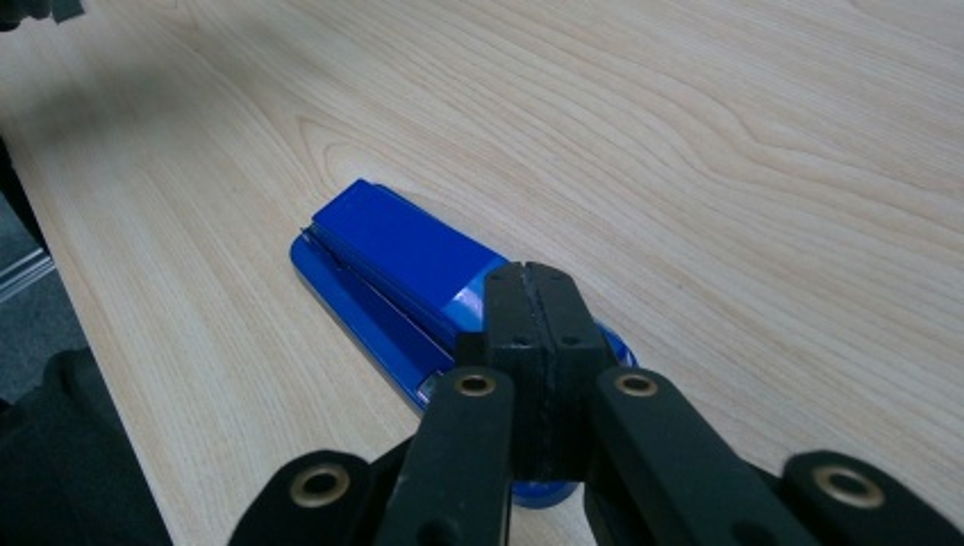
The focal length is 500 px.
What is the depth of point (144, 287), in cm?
20.5
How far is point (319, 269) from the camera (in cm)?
18.2
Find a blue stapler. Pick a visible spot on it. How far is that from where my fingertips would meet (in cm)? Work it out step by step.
Where the fingertips would meet: pixel (520, 301), depth ≈ 11.2 cm
Blue stapler: pixel (389, 267), depth ≈ 16.2 cm
Ahead = object depth - fingertip depth = 16.2 - 11.2 = 5.0 cm
Right of the fingertips ≈ -3.9 cm
Down from the fingertips ≈ -0.8 cm
Total distance = sqrt(ahead^2 + right^2 + down^2) = sqrt(5.0^2 + (-3.9)^2 + (-0.8)^2) = 6.4 cm
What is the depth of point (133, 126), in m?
0.270
